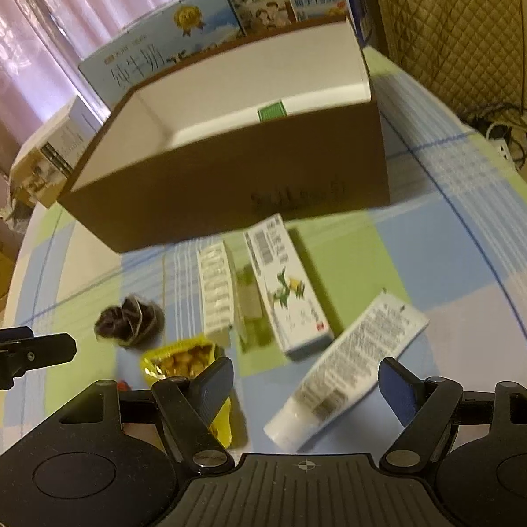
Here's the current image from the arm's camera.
the white tube est. width = 0.042 m
more distant: the blue milk carton located at (x=200, y=20) or the white tube = the blue milk carton
